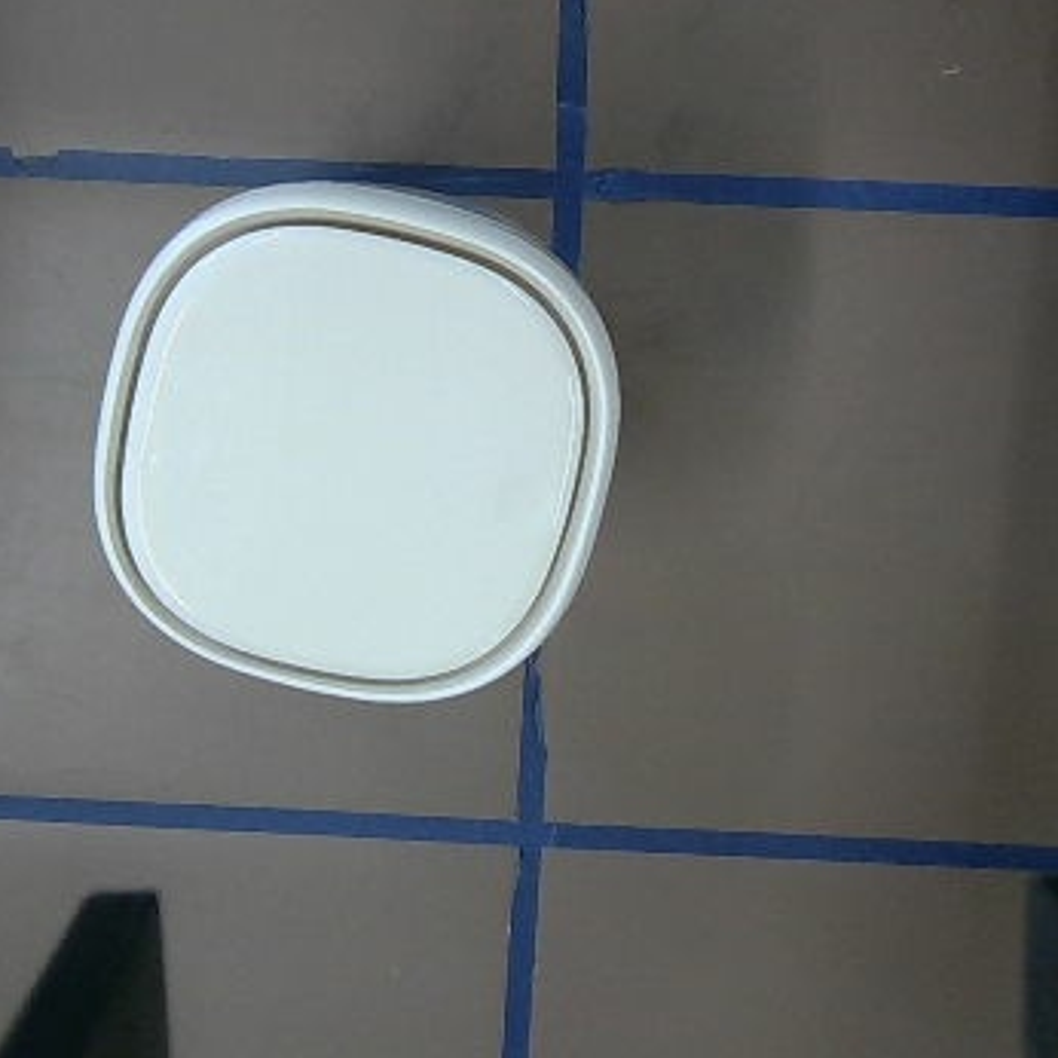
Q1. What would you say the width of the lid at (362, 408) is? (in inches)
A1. 5.0 inches

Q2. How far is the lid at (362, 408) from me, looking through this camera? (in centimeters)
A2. 35.5 centimeters

